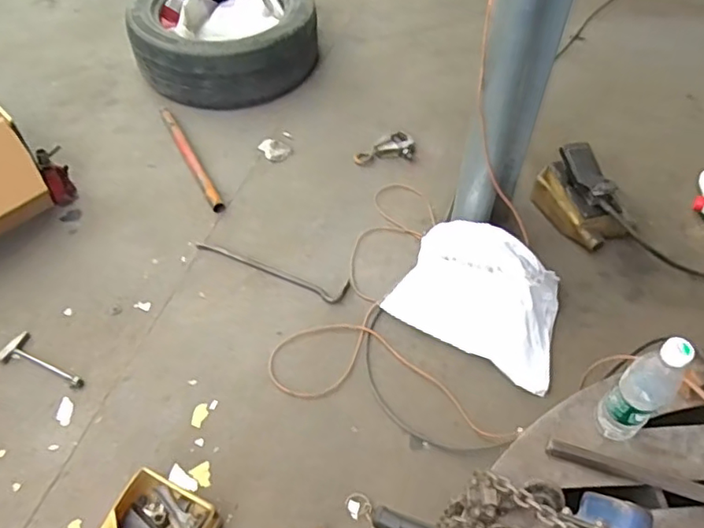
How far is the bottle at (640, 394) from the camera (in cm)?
78.9
